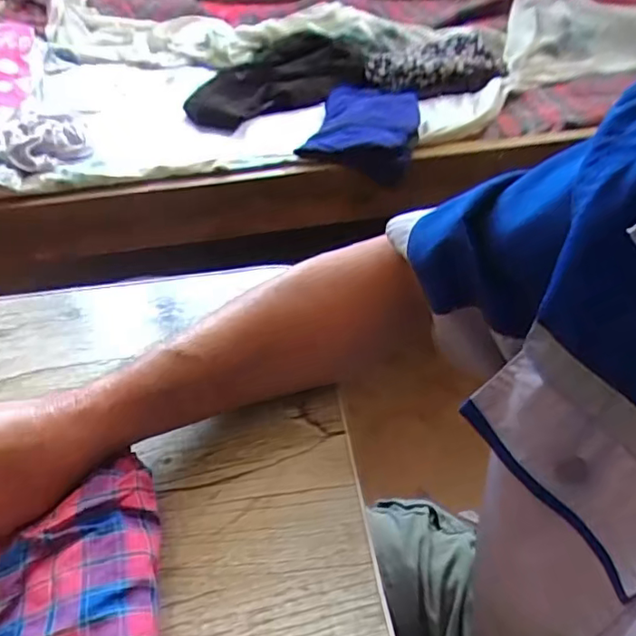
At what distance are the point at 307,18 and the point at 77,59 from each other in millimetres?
609

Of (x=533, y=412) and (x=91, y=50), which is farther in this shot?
(x=91, y=50)

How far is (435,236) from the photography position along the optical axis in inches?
13.73

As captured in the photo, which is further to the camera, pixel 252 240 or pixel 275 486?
pixel 252 240

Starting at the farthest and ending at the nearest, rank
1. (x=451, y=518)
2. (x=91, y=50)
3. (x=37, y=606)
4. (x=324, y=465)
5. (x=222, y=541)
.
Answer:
(x=91, y=50) > (x=451, y=518) > (x=324, y=465) > (x=222, y=541) > (x=37, y=606)

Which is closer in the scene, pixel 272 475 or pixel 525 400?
pixel 525 400

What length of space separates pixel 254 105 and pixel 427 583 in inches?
37.90

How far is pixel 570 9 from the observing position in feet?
4.420

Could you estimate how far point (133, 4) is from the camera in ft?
5.618

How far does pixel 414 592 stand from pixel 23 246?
909 millimetres

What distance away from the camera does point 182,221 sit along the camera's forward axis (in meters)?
1.065

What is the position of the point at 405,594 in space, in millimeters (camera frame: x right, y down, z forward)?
(71, 226, 474)

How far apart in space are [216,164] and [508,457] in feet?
2.686

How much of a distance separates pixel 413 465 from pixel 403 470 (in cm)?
2.3

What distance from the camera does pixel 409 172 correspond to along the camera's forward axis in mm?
1040

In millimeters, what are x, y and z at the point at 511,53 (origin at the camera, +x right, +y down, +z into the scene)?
(423, -579, 1269)

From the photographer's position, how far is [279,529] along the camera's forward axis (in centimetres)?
33.3

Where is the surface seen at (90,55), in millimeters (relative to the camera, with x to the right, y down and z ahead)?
(-598, -688, 1524)

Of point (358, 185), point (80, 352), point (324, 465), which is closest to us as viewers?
point (324, 465)

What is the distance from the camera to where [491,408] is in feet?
1.040

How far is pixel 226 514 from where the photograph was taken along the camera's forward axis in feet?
1.126

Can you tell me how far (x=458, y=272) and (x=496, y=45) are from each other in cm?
113.1

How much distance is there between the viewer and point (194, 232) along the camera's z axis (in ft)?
3.418
